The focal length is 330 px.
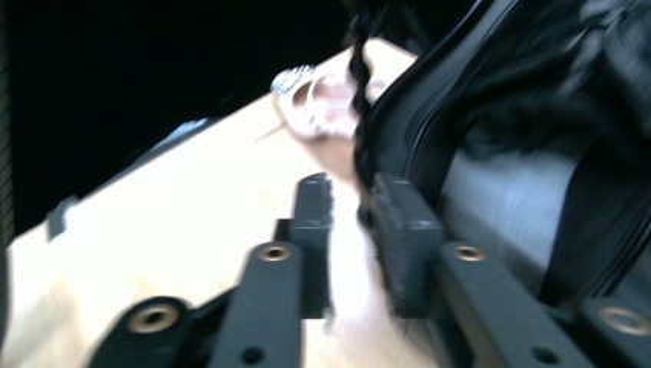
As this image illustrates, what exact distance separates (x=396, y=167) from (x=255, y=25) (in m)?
0.880

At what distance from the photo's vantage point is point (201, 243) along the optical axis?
0.354m

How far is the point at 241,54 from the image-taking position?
3.214ft

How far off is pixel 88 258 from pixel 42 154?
580 millimetres

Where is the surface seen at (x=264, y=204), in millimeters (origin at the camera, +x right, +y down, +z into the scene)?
(-66, 22, 372)

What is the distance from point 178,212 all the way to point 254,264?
1.146ft

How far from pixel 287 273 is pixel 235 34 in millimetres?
1007

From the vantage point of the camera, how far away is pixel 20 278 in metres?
0.360

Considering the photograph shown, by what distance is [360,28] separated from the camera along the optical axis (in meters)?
0.186

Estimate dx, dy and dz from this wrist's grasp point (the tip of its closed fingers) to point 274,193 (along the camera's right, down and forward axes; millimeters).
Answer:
(-66, 2, 268)

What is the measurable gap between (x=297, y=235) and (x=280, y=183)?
1.020ft

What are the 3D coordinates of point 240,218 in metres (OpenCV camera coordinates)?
(-0.092, 0.037, 0.366)

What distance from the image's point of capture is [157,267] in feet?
1.125

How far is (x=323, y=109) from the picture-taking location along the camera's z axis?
1.217ft

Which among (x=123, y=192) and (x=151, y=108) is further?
(x=151, y=108)

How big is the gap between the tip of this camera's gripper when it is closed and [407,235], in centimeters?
3.7

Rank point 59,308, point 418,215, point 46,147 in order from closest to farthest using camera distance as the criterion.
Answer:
point 418,215
point 59,308
point 46,147

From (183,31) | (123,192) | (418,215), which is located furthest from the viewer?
(183,31)

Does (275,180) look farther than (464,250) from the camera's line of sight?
Yes

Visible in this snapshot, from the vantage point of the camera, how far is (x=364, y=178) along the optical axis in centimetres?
24.5

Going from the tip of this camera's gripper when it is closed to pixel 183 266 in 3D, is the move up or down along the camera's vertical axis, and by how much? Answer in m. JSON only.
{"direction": "down", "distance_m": 0.075}

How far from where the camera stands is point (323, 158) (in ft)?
1.317

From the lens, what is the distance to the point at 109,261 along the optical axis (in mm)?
356

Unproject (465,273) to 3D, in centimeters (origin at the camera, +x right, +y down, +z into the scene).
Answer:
(2.8, 1.8, 6.5)

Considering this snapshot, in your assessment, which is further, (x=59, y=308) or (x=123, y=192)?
(x=123, y=192)

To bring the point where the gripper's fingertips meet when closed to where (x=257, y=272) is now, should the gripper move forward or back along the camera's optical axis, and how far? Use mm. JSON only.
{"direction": "back", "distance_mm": 45}

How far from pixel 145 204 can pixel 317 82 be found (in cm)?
25.2
